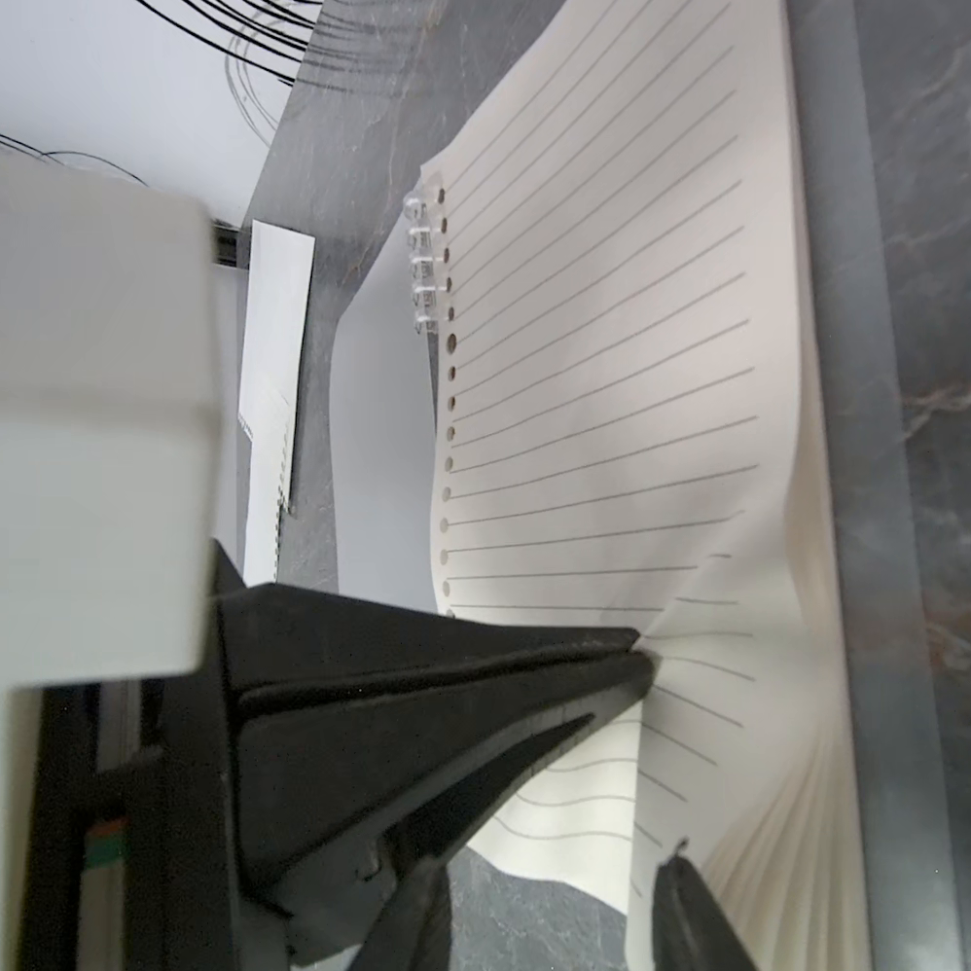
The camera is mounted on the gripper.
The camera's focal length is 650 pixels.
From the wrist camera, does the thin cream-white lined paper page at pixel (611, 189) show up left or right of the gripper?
right
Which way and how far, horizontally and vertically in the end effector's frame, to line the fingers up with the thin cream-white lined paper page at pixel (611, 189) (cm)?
right 1.3 cm, up 8.4 cm
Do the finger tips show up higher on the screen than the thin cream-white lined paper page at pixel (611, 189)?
no
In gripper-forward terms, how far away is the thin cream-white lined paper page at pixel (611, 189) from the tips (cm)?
10.8 cm
